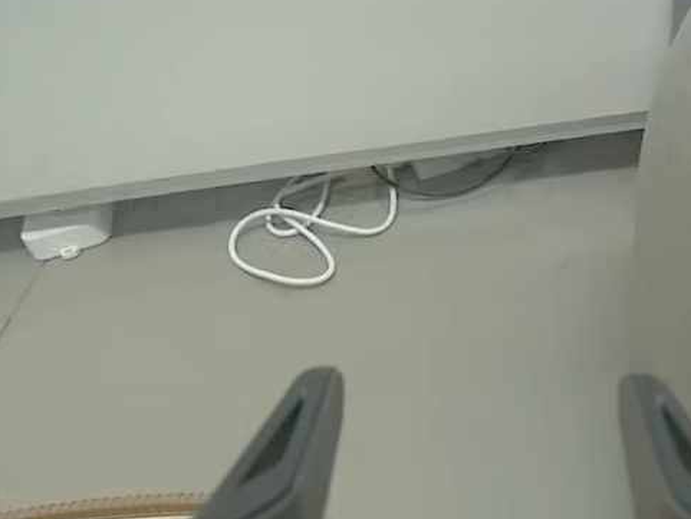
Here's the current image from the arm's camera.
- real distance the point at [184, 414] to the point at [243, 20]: 36.3 cm
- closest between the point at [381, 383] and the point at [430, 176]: the point at [381, 383]
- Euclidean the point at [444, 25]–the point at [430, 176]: 20.3 cm
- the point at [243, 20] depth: 69.9 cm
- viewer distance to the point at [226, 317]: 75.1 cm
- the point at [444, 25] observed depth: 67.6 cm
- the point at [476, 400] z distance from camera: 58.7 cm
